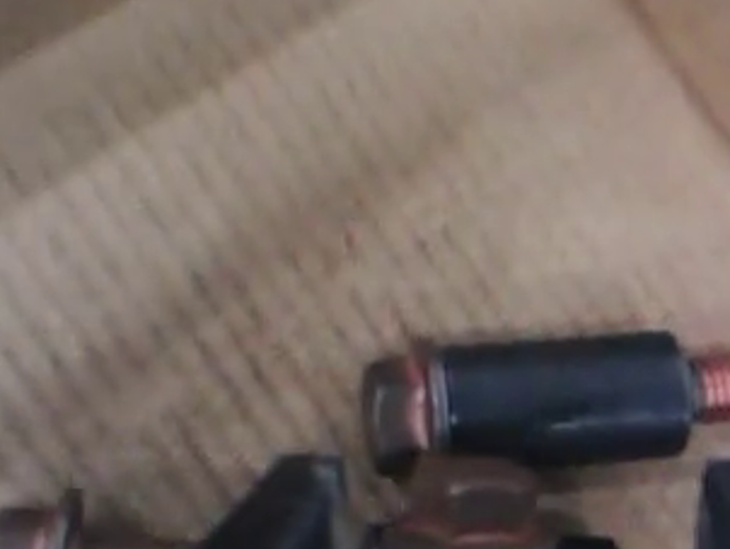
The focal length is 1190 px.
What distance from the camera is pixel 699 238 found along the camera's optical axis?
7.11 inches

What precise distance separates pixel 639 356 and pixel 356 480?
0.043 meters

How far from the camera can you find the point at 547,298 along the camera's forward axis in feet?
0.582

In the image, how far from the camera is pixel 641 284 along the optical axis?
17.9 centimetres

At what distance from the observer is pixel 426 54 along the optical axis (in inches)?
7.07

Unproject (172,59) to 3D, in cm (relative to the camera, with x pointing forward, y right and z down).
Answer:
(17.5, -2.8, -3.1)

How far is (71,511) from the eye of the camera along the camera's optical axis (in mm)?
156

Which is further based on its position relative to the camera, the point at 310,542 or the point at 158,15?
the point at 158,15

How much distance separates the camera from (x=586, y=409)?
0.159 metres

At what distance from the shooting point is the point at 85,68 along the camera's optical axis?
6.85 inches

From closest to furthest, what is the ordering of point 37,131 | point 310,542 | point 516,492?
point 310,542
point 516,492
point 37,131

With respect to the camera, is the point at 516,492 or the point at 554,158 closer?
the point at 516,492

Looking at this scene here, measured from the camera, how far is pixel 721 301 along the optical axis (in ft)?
0.590

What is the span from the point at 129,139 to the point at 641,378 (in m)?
0.079

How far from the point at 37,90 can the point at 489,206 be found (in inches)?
2.61

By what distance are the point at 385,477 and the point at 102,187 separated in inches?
2.23

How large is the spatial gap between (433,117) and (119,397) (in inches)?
2.36

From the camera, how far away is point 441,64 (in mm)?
180

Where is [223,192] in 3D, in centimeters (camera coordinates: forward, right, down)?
(17.5, -2.0, -1.2)

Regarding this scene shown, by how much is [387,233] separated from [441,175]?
0.012 metres

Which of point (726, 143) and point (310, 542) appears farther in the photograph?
point (726, 143)

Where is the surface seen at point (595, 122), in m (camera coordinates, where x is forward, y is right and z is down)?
(0.181, 0.036, -0.024)

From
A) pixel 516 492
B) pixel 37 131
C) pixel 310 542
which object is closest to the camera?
pixel 310 542
